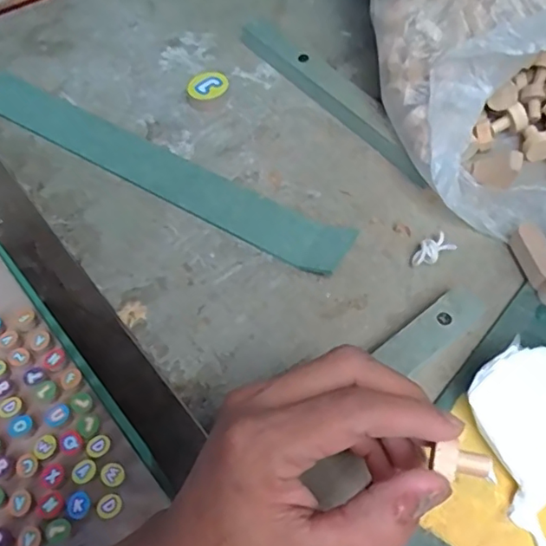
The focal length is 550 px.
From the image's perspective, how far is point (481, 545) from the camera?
244 mm

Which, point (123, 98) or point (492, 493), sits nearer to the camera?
point (492, 493)

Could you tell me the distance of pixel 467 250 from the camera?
1.102 ft

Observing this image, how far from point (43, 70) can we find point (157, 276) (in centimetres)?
20.9

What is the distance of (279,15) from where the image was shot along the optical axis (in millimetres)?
458

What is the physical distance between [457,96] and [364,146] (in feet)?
0.224

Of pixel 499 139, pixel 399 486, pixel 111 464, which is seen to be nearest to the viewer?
pixel 399 486

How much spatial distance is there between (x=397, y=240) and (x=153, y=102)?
20.5 cm

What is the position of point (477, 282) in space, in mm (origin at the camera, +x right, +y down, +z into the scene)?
(119, 6, 320)

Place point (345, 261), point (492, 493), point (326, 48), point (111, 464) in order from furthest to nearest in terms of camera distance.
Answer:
point (111, 464)
point (326, 48)
point (345, 261)
point (492, 493)

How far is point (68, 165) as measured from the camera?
1.206ft

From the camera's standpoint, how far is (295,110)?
40.2cm

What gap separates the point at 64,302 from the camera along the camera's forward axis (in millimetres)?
1214

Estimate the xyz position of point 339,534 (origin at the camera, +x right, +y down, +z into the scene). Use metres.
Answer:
(0.023, 0.093, 0.190)

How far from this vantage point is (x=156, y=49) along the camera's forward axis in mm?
434

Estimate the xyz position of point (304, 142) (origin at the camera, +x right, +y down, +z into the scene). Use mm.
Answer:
(22, -90, 384)

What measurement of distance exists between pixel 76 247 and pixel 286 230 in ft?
0.424

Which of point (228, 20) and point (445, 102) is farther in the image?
point (228, 20)

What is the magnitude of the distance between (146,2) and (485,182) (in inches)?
12.56

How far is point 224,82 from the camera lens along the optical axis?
40.1cm

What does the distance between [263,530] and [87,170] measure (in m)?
0.264

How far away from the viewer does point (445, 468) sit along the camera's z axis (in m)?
0.199

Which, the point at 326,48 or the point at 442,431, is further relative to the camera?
the point at 326,48
